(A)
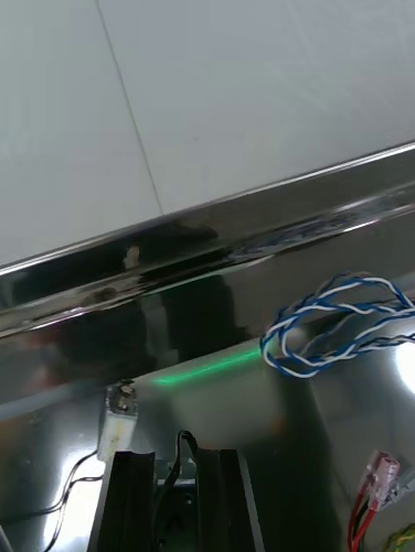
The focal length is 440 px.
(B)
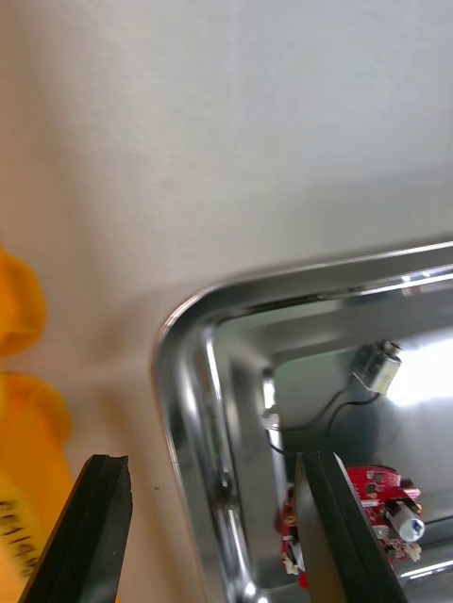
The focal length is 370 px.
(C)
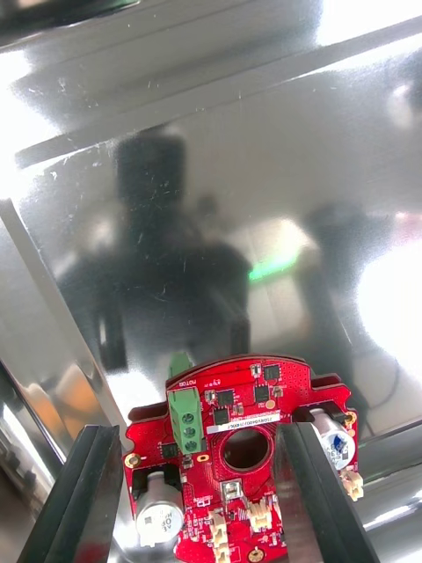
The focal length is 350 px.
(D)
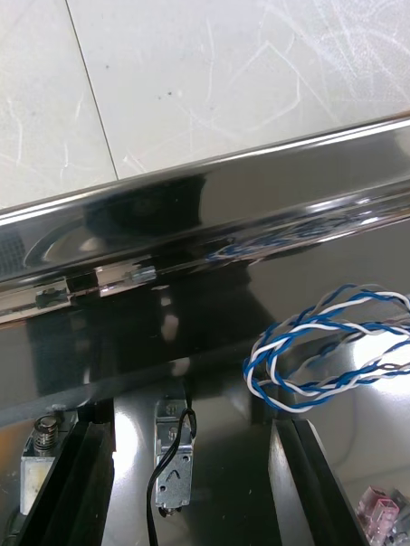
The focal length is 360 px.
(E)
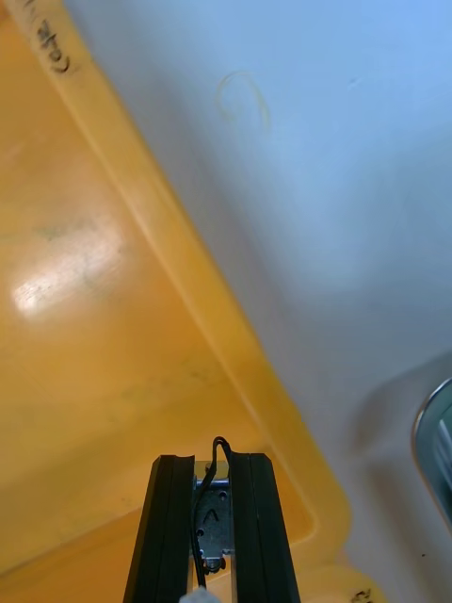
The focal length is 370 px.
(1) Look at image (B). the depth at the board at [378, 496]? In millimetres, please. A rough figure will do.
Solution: 226
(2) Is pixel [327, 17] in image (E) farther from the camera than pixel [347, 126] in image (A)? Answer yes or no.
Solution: yes
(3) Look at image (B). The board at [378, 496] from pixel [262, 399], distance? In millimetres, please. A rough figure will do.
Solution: 104
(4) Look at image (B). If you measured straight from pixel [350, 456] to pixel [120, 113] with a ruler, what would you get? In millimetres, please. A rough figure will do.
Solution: 221
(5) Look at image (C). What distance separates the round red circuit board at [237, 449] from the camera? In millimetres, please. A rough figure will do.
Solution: 131
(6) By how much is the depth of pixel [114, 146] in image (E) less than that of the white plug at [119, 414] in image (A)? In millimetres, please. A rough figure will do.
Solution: 25
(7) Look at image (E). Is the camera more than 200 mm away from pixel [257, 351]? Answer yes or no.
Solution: no
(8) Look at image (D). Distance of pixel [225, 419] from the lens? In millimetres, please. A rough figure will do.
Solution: 113
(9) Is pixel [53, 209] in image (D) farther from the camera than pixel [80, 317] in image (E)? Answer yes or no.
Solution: no
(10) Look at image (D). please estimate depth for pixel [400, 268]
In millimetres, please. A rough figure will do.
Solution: 109
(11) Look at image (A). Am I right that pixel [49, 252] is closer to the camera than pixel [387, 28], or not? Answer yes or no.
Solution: yes
